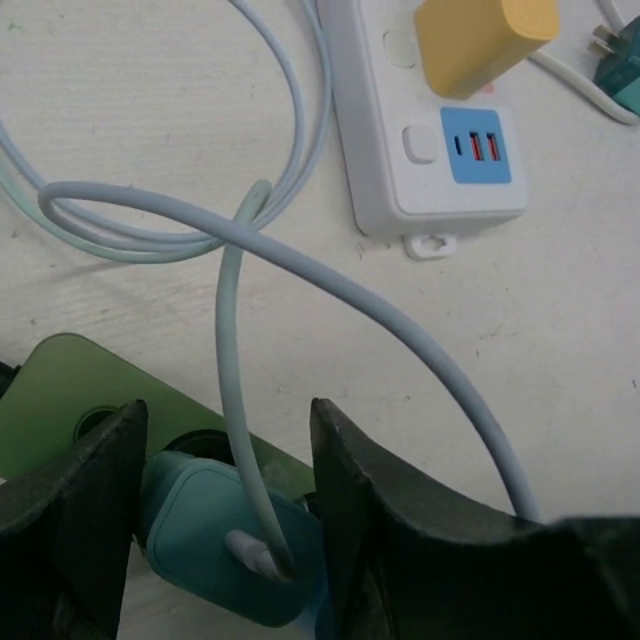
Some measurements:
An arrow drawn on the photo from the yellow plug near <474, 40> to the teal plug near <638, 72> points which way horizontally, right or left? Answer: Right.
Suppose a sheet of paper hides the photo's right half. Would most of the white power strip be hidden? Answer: Yes.
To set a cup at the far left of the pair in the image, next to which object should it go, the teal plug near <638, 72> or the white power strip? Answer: The white power strip.
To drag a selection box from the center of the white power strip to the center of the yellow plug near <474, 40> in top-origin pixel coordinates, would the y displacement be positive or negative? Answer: Negative.
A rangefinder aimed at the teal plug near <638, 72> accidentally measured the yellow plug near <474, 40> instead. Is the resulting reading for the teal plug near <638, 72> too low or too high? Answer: Too low.
